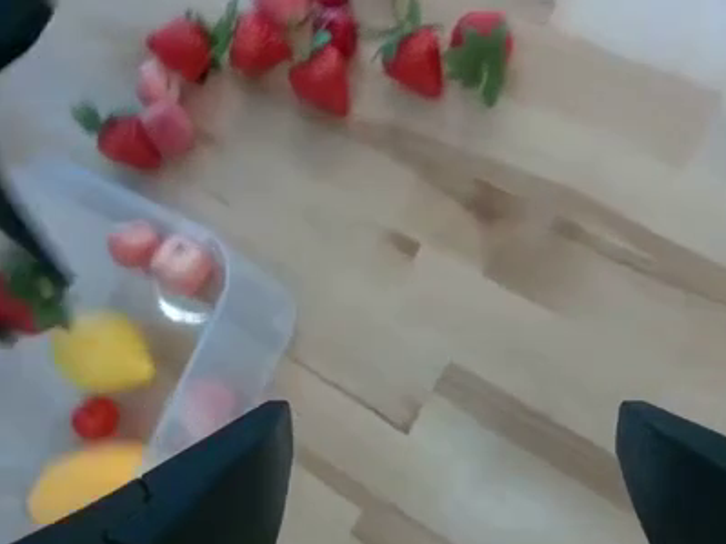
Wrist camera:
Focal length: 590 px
> Checking alignment with the strawberry at (11, 301): does the arm go left or right?
left
> how far forward must the claw go to be level with the strawberry at (11, 301)
In meters, please.
~0.131 m
